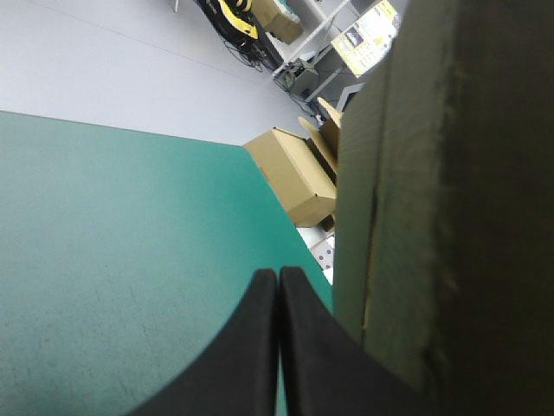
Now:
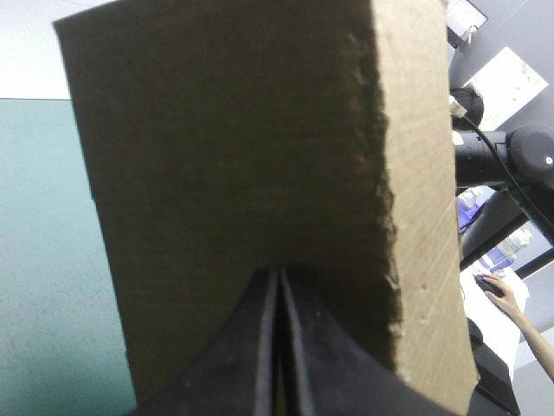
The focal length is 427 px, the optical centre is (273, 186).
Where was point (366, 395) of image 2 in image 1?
on the gripper
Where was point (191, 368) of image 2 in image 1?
on the gripper
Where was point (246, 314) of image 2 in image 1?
on the gripper
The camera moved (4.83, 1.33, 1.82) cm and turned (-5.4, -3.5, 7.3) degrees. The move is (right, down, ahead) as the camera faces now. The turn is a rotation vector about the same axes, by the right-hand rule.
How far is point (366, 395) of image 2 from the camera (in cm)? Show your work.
Match in image 1: it moves with the camera, so can't triangulate
Depth by eye ≈ 6.2 cm
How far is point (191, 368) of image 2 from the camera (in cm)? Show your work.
Match in image 1: it moves with the camera, so can't triangulate
Depth by eye ≈ 7.2 cm
